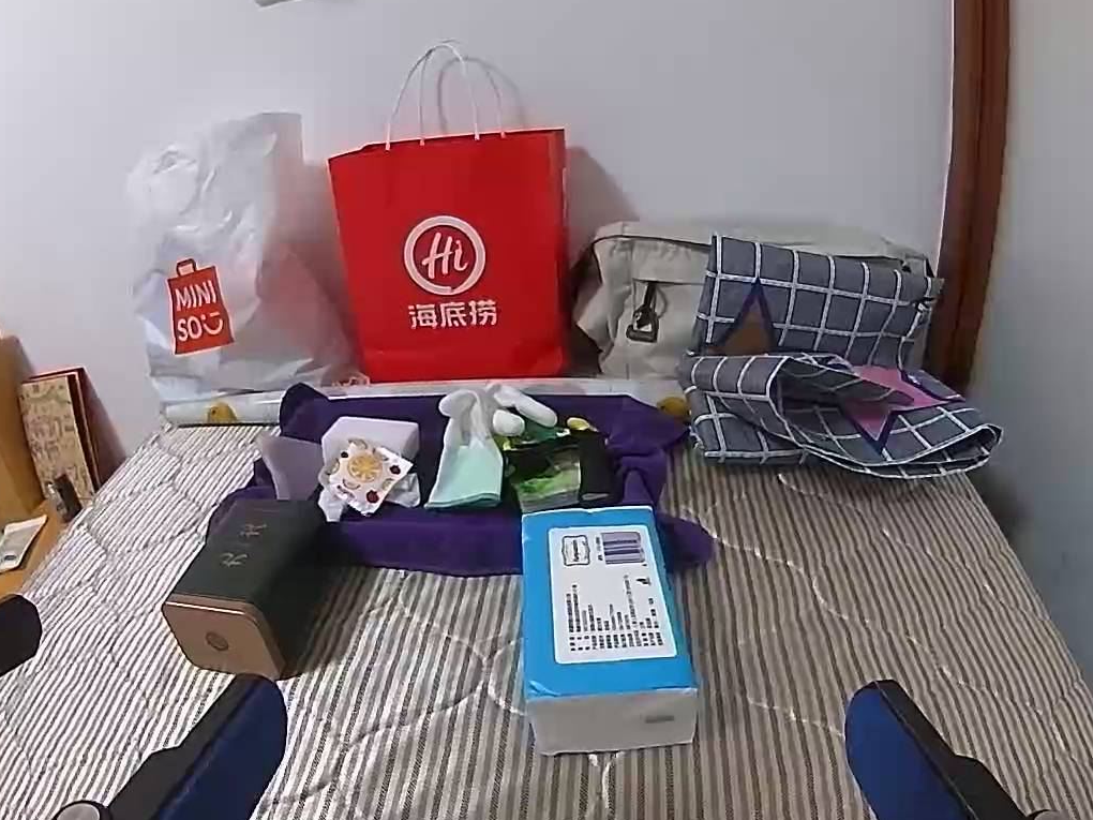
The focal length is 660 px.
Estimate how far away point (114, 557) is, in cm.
50.2
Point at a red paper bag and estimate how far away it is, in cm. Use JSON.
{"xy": [449, 225], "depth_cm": 61.4}
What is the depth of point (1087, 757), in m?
0.305
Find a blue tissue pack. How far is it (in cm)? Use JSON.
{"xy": [610, 680], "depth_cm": 32.4}
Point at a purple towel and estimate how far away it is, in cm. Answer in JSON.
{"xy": [414, 539], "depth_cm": 46.9}
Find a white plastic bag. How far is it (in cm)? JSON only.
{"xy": [235, 312], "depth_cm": 61.3}
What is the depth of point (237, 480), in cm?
59.7
